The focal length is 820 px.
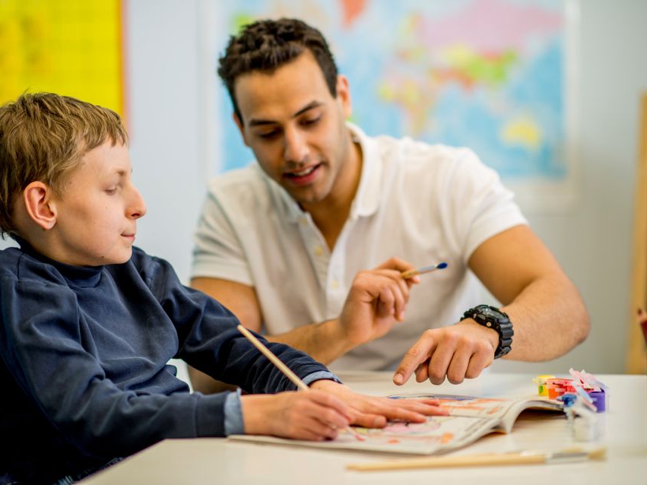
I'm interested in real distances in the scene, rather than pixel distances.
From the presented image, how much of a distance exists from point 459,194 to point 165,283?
847 mm

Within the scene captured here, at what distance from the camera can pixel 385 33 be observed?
10.0ft

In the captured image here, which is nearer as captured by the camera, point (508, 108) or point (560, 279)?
point (560, 279)

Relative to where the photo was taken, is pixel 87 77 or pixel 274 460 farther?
pixel 87 77

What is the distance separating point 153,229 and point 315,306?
1429mm

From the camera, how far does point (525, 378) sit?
1.41 meters

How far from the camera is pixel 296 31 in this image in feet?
6.22

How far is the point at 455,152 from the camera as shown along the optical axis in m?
1.99

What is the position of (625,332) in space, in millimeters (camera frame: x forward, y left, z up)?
(3036, -1102, -329)

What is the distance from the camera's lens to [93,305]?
115 cm

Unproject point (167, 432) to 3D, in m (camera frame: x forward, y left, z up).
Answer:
(0.93, 0.18, -0.22)

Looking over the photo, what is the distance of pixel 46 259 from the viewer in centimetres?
114

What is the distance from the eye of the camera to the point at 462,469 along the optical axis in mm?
788

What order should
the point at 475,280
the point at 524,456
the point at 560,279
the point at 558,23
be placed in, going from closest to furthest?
1. the point at 524,456
2. the point at 560,279
3. the point at 475,280
4. the point at 558,23

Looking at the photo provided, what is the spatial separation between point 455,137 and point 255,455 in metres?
2.35

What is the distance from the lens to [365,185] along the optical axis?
1930 millimetres

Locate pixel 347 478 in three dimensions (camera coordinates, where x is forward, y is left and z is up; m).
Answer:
(0.76, -0.02, -0.22)

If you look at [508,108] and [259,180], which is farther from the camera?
[508,108]

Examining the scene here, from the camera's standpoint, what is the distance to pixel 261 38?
187 centimetres

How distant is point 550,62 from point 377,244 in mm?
1436

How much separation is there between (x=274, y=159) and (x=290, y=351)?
0.71 meters

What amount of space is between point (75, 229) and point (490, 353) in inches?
24.4

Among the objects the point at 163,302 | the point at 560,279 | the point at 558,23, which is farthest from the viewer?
the point at 558,23
